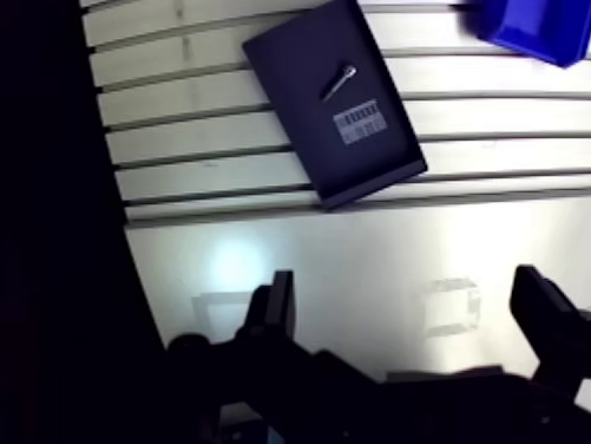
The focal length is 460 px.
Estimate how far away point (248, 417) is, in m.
0.686
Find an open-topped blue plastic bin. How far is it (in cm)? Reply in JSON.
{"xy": [540, 43], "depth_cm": 43.7}
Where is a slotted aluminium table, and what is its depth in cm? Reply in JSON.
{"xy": [335, 266], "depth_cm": 56.7}
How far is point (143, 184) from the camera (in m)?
0.528
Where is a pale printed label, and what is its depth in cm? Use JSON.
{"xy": [354, 122], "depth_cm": 49.0}
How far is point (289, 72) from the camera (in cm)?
46.5
